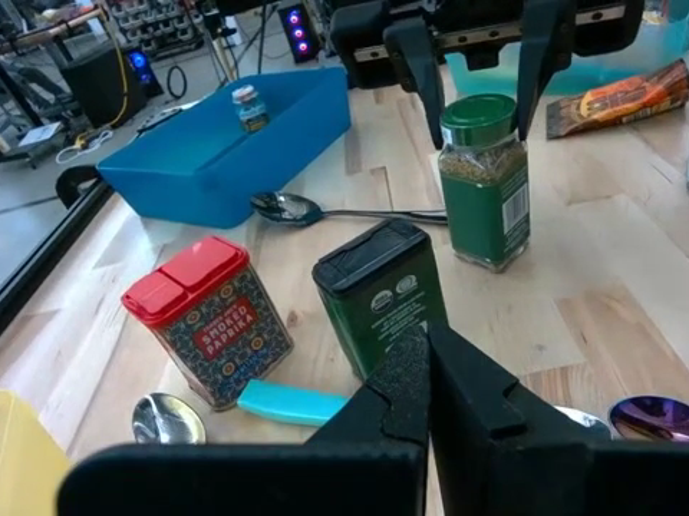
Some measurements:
Query: What's the distance from my viewpoint to the point at (85, 353) (inches)?
Result: 14.6 inches
Query: Depth reading at the point at (484, 331) (inches)?
Result: 10.7 inches
Query: Give the depth of the point at (395, 141) relative to the camera. (Unit: inches)
Result: 20.7 inches
Query: For this image, is the point at (261, 407) less than 15 inches away from the camera?
Result: yes
Query: What's the 3D distance the point at (85, 353) to the point at (395, 141) (inches)?
Result: 14.3 inches
